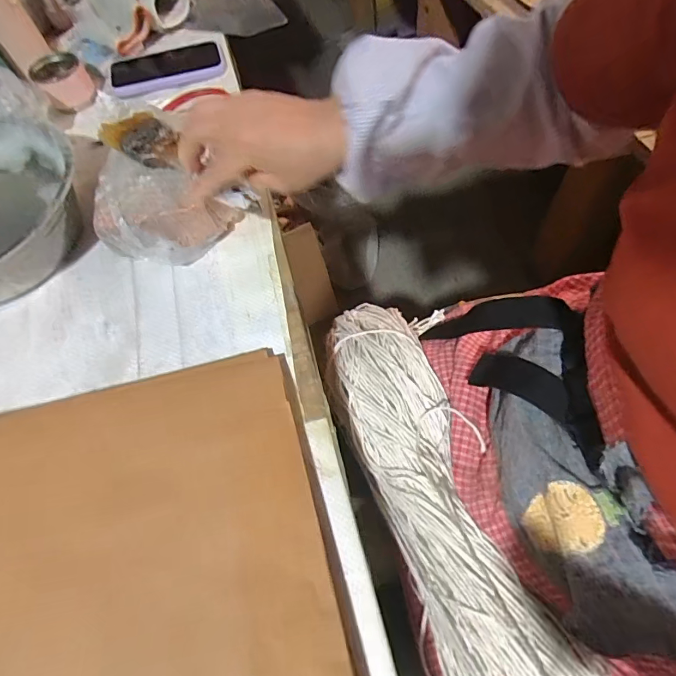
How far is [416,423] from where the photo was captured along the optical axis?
386 mm

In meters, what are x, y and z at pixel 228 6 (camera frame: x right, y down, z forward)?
(-0.164, -0.499, 0.640)

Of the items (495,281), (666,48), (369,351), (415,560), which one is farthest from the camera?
(495,281)

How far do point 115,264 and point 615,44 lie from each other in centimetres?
43.9

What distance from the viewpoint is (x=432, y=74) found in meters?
0.314

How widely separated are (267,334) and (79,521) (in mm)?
192

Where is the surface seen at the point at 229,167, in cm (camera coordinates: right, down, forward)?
(-8.3, -13.1, 32.7)

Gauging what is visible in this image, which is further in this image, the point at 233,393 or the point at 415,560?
the point at 415,560

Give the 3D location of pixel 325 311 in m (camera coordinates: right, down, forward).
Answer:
(-0.035, -0.072, 1.159)

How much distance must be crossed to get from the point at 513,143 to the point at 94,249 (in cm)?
41.1

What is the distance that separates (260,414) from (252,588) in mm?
114

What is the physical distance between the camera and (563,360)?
0.312 metres

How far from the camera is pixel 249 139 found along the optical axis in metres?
0.308

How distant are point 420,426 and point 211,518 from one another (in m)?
0.193

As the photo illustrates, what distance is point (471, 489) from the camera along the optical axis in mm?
349

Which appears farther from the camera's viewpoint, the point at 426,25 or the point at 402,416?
the point at 426,25

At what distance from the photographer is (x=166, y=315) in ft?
1.294

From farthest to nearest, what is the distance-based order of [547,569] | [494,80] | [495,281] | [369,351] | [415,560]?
[495,281]
[369,351]
[415,560]
[494,80]
[547,569]

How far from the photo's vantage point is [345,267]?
1.165 m

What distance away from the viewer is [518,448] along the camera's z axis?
0.967ft

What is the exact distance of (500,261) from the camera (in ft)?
3.678

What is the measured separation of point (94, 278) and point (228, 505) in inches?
11.06

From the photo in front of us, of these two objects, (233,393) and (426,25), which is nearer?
(233,393)
